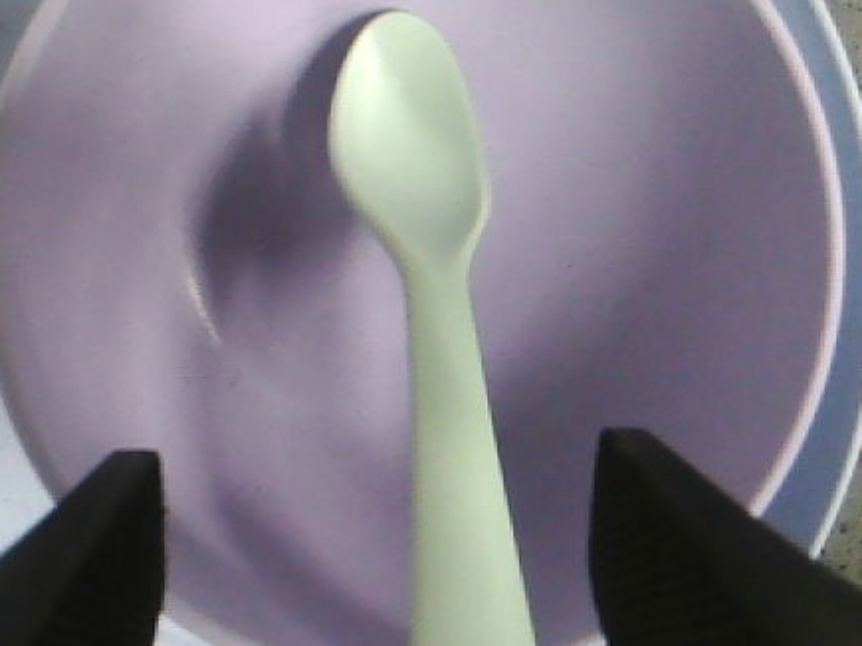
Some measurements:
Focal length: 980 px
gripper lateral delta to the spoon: 6 millimetres to the right.
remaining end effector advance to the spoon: 82 millimetres.
